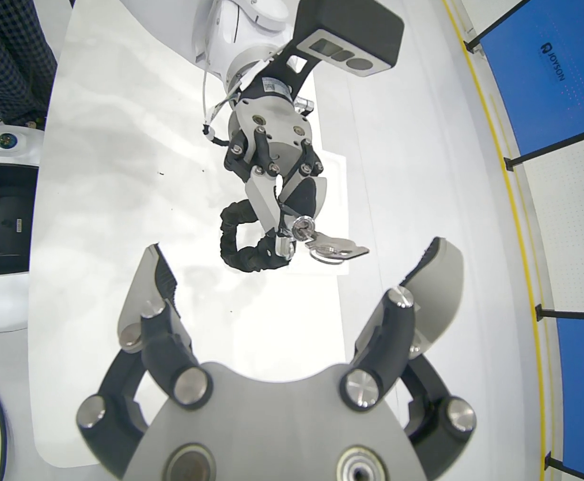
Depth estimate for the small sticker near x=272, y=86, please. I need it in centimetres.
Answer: 21.0 centimetres
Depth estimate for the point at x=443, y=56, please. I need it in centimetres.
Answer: 217.1 centimetres
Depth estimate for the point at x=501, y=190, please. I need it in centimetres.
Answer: 216.5 centimetres
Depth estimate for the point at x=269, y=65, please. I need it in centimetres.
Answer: 20.2 centimetres
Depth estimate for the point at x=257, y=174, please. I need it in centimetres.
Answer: 17.9 centimetres
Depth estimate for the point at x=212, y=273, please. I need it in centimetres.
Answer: 46.2 centimetres
